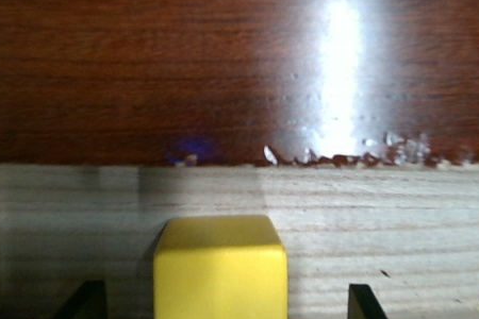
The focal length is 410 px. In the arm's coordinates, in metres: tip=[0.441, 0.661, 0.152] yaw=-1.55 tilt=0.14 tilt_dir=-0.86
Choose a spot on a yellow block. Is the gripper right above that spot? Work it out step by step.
Yellow block: at (218, 265)
Spot straight below the gripper: (231, 293)
Gap right in the image ≈ -0.005 m
Gap up in the image ≈ 0.014 m
Image right, in the arm's axes = (cos(yaw), sin(yaw)) = (cos(-1.55), sin(-1.55)) = (0.021, -1.000)
Image up, in the arm's axes = (-sin(yaw), cos(yaw)) = (1.000, 0.021)
Move = gap right · image right + gap up · image up = -0.005 · (0.021, -1.000) + 0.014 · (1.000, 0.021) = (0.014, 0.005) m
Target = tip + move = (0.441, 0.661) + (0.014, 0.005) = (0.455, 0.666) m
Length of the move = √(0.014² + 0.005²) = 0.015 m
Lined up (within 0.02 m)? 0.015 < 0.02, so yes
